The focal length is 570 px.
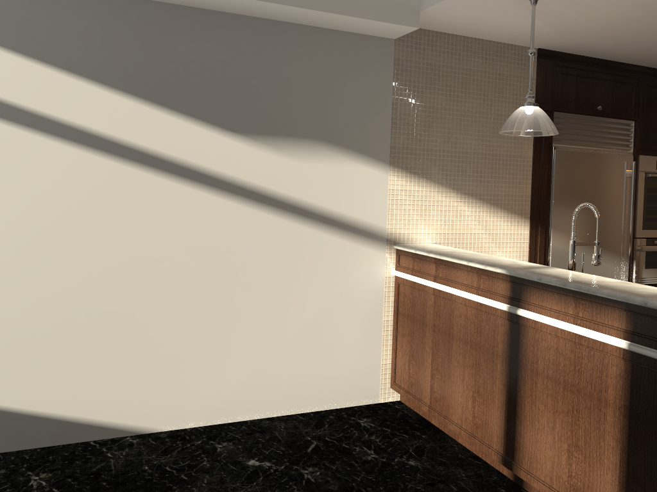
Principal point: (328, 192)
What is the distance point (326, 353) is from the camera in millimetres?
3710

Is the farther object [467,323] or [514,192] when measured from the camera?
[514,192]

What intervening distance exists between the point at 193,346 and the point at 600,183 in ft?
11.3

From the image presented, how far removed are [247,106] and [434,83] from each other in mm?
1367

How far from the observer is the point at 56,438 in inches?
121

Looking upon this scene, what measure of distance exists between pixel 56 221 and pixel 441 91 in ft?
8.57

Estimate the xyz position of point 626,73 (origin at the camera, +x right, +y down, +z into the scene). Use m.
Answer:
(2.49, -1.00, 4.73)

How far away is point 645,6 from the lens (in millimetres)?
3287

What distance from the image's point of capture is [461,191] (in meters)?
4.10

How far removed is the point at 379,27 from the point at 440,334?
1937 mm

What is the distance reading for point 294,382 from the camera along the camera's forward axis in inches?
143

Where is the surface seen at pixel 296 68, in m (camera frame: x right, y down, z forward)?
(-0.20, -0.79, 3.58)

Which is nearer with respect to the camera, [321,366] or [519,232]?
[321,366]

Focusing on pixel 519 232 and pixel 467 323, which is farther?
pixel 519 232

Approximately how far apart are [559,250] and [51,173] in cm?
366

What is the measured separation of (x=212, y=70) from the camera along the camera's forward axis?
3.37 metres

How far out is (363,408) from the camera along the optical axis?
377cm

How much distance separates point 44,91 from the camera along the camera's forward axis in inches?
119

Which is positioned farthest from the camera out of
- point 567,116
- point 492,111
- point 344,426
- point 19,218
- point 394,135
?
point 567,116

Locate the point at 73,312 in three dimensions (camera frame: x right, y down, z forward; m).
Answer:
(-1.40, 0.66, 3.10)

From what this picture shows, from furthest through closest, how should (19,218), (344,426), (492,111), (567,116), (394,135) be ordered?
(567,116) → (492,111) → (394,135) → (344,426) → (19,218)

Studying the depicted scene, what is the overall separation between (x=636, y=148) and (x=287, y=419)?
3.61 metres

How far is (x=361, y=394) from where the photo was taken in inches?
150
